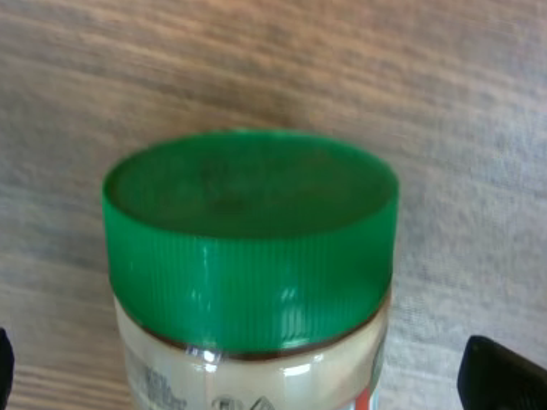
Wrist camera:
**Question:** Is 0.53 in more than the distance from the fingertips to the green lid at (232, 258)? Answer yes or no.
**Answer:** no

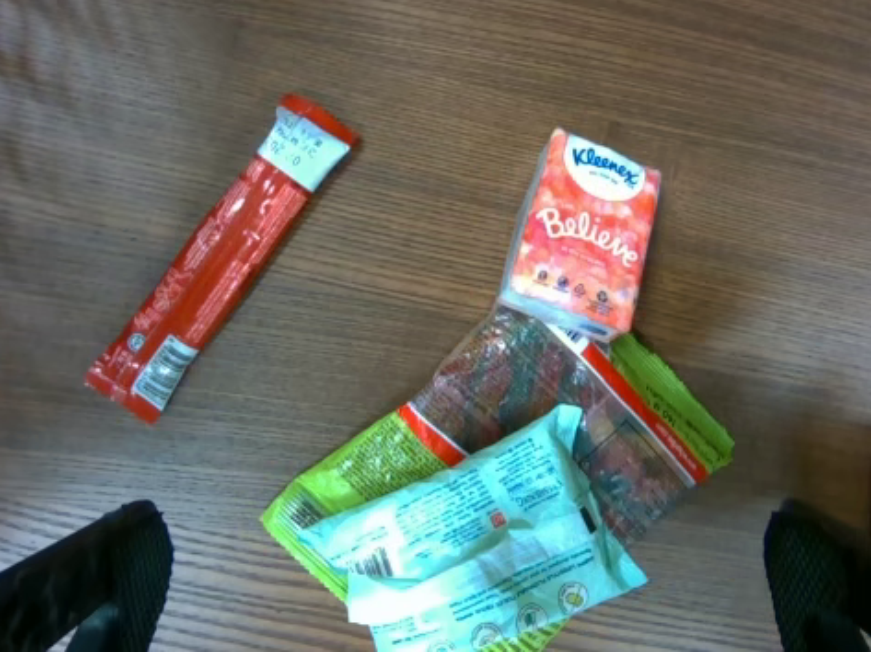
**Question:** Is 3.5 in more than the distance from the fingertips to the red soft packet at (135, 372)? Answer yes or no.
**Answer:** no

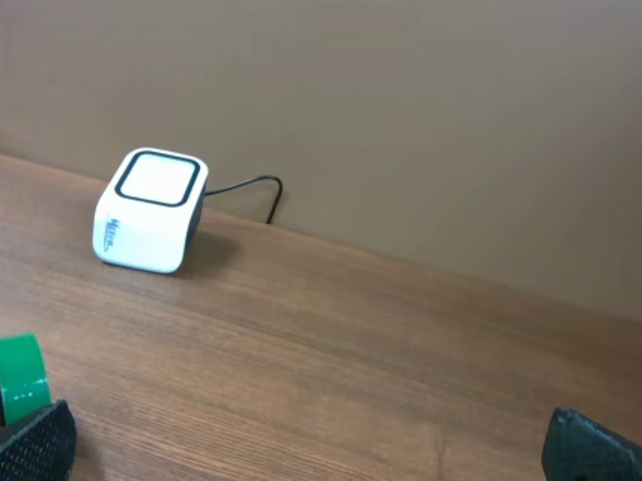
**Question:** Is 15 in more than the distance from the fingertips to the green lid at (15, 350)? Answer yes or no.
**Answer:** yes

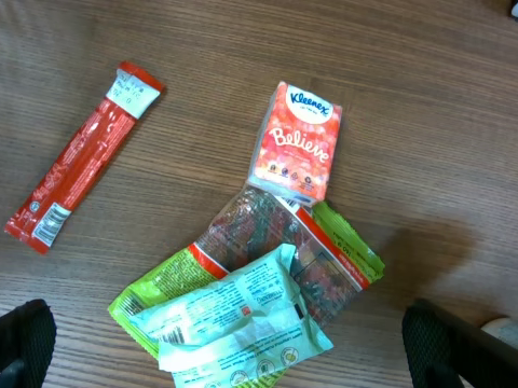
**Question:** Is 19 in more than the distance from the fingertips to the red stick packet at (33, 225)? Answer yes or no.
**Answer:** yes

